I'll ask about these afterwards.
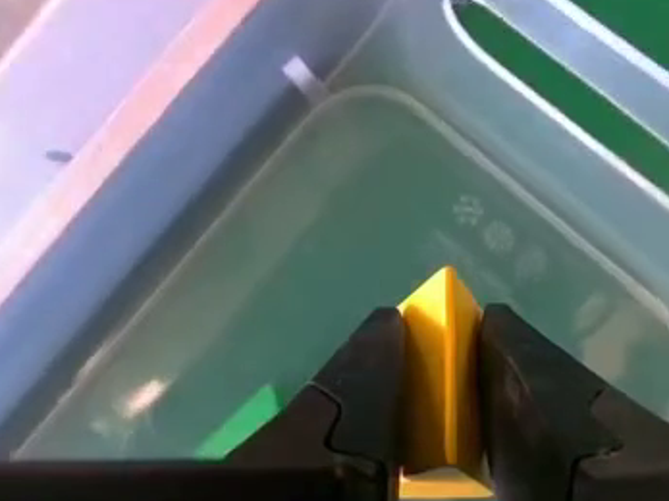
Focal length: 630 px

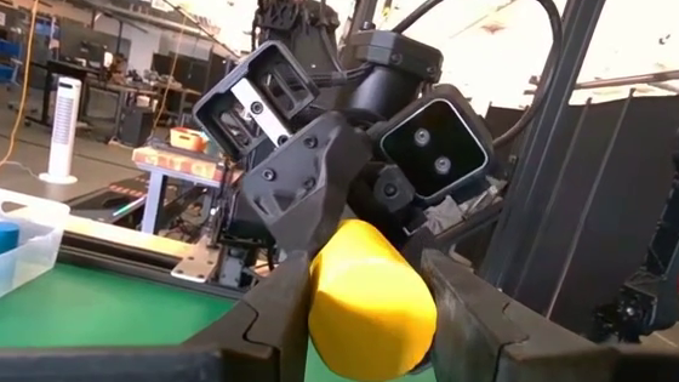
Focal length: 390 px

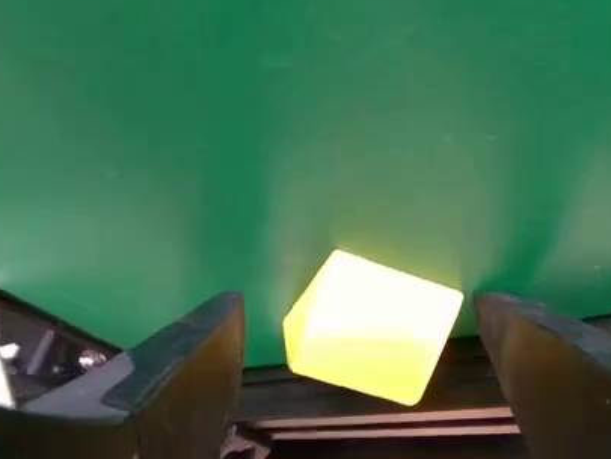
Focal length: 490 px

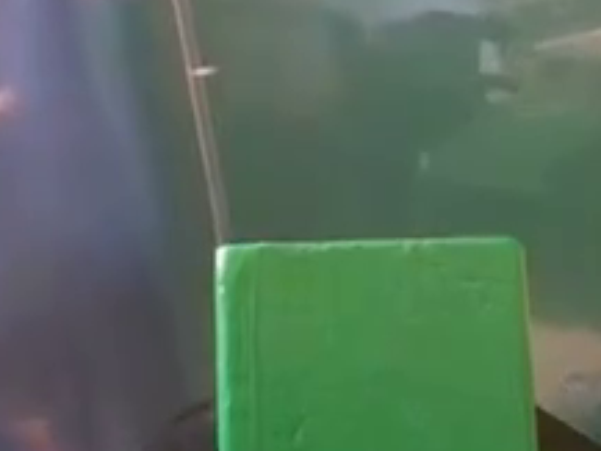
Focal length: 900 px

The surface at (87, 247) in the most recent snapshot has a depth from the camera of 16.3 centimetres.
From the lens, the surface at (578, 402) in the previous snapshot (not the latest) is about 7.3 centimetres away.
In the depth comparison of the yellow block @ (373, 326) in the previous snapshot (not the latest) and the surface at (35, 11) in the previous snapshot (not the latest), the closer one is the surface at (35, 11) in the previous snapshot (not the latest).
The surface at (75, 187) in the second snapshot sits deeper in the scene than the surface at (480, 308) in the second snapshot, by 299.0 centimetres.
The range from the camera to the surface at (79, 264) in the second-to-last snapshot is 13.0 centimetres.
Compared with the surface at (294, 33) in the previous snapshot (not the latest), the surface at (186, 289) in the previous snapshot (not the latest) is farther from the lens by 6.8 centimetres.
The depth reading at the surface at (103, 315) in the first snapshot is 17.2 centimetres.
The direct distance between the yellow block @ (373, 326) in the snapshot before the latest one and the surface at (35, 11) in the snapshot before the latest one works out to 7.8 centimetres.
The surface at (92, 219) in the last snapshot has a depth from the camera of 16.3 centimetres.
